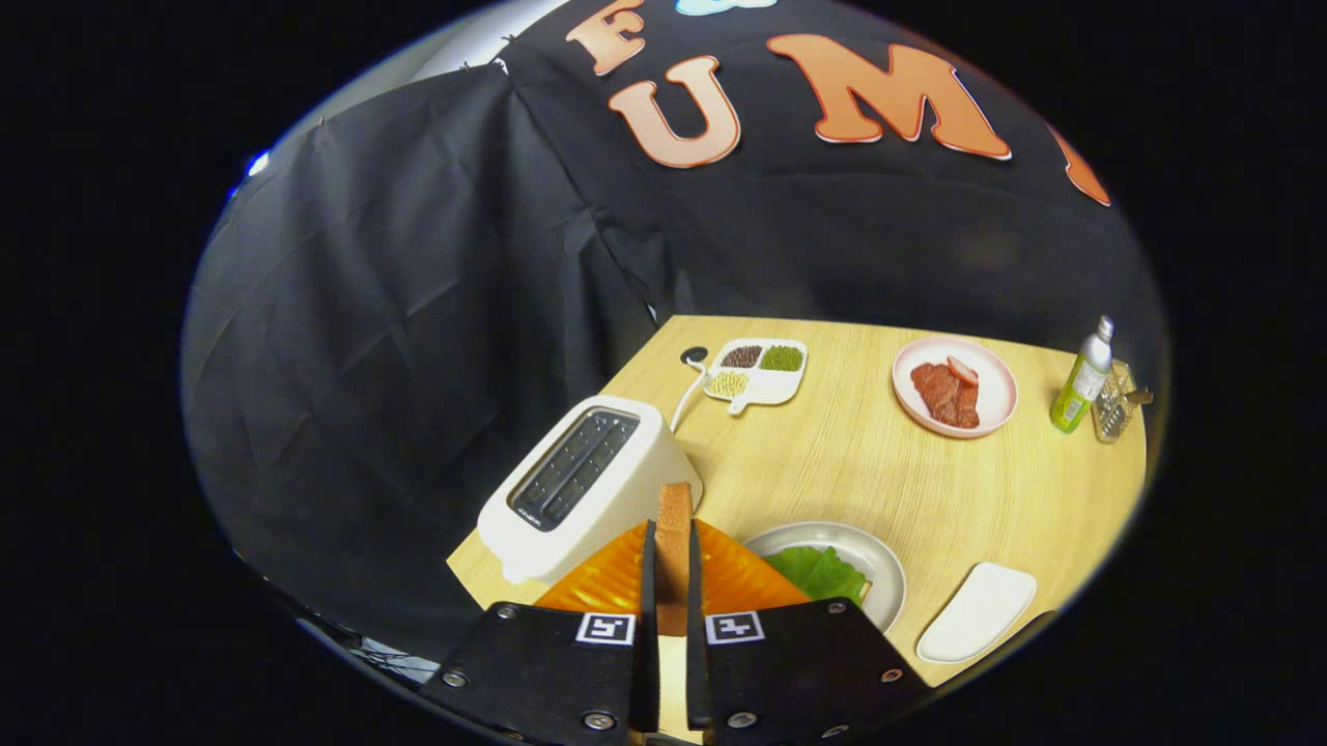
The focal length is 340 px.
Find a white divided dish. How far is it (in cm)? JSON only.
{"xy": [771, 384], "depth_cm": 49.5}
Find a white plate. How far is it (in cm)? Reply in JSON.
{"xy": [858, 547], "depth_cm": 26.0}
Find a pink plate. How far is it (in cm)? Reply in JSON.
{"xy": [928, 350], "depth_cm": 42.0}
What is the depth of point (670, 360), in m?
0.665
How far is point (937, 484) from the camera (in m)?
0.288
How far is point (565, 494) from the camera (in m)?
0.256
